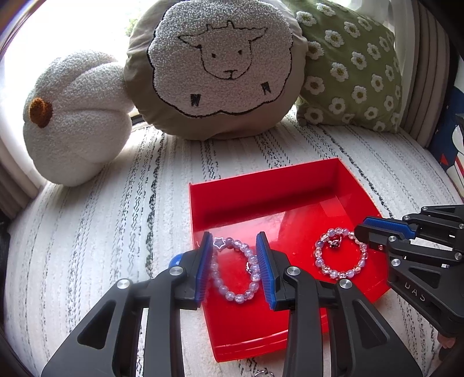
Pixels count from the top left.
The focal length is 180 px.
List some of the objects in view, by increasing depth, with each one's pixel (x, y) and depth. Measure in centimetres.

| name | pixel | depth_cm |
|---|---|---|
| beaded bracelet | [252, 267] | 17.0 |
| beaded bracelet | [334, 237] | 18.9 |
| round sheep pillow | [194, 69] | 22.5 |
| red plastic tray | [294, 205] | 23.2 |

